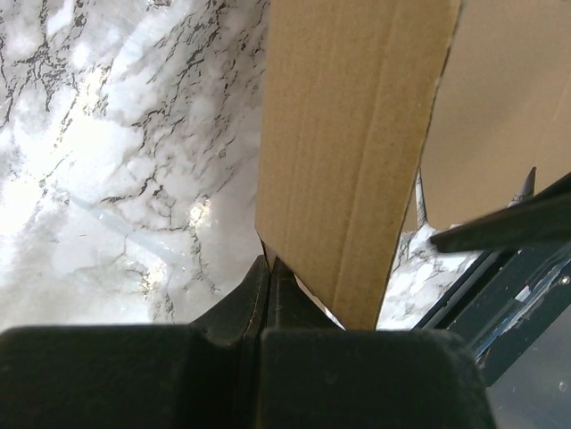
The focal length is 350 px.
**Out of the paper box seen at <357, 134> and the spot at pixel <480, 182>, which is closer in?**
the paper box seen at <357, 134>

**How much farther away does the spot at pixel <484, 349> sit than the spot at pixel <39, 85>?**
19.1 cm

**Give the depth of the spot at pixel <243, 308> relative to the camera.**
8.8 cm

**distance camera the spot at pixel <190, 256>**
19.6 cm

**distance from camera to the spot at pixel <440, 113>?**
19.9 cm

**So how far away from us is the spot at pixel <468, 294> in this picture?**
29.6 cm

